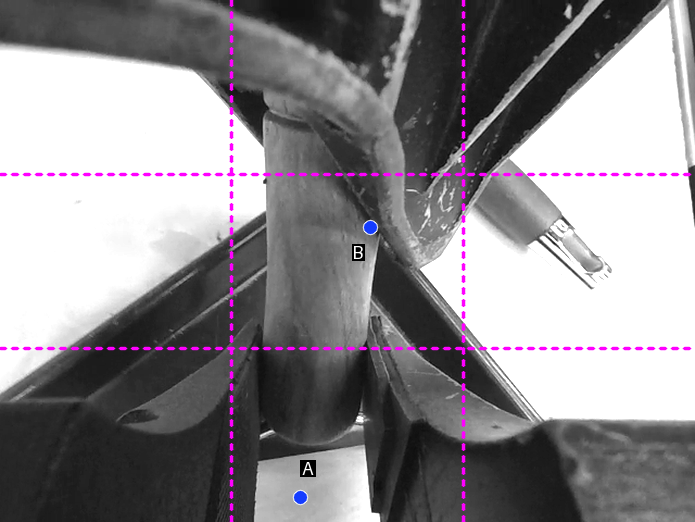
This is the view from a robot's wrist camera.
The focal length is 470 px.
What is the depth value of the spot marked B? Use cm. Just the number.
10.3
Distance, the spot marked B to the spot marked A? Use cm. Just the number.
13.5
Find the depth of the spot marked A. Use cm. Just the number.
18.7
